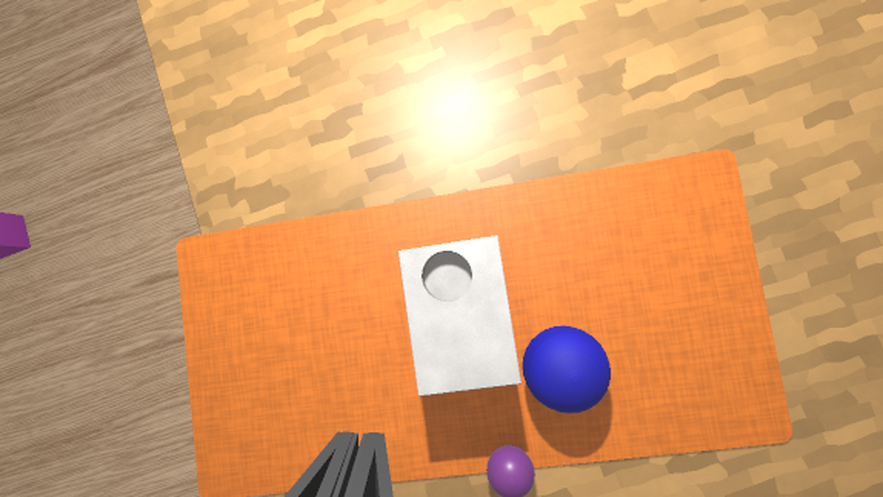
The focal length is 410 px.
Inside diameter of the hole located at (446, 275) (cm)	4
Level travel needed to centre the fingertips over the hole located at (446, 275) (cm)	4
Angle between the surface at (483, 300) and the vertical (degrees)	90
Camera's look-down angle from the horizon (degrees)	83
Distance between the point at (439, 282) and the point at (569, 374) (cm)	12
